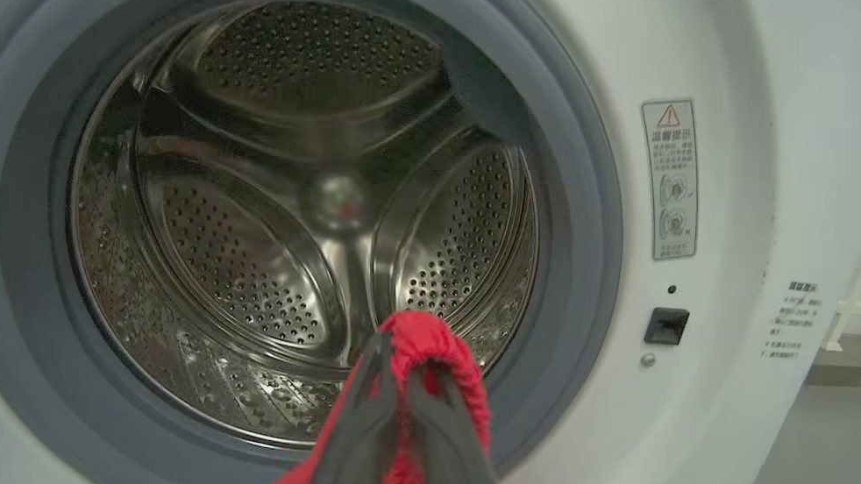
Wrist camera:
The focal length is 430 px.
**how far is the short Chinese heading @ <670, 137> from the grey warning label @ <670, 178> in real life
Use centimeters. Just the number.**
2.0

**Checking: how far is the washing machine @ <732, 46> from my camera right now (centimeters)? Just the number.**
17.8

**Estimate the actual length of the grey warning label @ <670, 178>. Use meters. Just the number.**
0.079

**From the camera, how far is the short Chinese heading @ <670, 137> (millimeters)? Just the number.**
197

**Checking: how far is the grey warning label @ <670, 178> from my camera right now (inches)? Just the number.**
8.0

